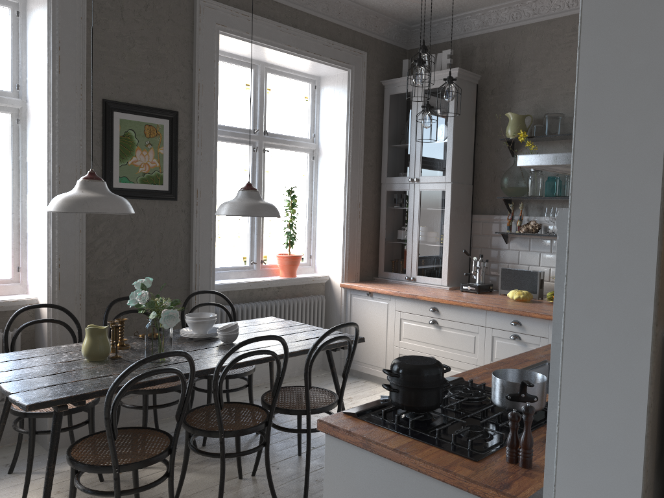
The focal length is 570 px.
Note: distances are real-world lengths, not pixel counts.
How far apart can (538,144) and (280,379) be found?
3149 millimetres

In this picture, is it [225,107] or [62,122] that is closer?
[62,122]

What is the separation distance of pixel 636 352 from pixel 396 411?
93 cm

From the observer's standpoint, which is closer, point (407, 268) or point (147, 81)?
point (147, 81)

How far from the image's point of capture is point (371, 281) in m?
5.47

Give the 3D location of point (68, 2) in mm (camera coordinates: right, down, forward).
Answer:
(-1709, -1458, 3403)

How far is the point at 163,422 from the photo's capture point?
3982 millimetres

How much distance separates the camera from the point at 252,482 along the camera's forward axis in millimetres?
3145

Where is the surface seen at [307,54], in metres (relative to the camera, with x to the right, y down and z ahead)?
(-0.41, -1.62, 4.77)

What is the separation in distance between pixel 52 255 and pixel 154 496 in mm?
1532

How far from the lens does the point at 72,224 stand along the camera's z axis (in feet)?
11.5

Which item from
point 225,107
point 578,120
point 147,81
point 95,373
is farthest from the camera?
point 225,107

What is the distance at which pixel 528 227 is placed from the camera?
15.5 ft

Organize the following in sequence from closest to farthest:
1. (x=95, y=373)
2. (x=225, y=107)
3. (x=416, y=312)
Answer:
1. (x=95, y=373)
2. (x=416, y=312)
3. (x=225, y=107)

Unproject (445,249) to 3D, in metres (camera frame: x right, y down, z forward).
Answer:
(0.78, 0.01, 5.01)

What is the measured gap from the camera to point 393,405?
1.89m

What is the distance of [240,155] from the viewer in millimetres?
9106

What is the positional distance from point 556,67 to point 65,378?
4.19 m

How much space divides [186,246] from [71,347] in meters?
1.21

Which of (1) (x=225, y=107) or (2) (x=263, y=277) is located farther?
(1) (x=225, y=107)

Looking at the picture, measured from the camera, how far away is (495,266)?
5.09 metres

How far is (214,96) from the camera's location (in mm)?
4169

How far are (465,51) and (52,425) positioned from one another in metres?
4.49
